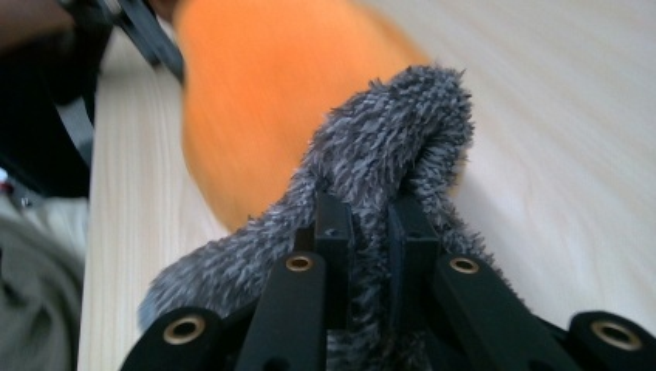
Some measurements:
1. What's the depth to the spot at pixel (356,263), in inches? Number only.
3
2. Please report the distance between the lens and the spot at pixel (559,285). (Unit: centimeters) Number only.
15
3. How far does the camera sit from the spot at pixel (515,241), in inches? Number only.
6
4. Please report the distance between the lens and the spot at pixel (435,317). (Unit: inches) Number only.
3
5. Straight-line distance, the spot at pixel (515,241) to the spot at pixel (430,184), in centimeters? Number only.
10
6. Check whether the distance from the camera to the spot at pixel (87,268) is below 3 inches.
No
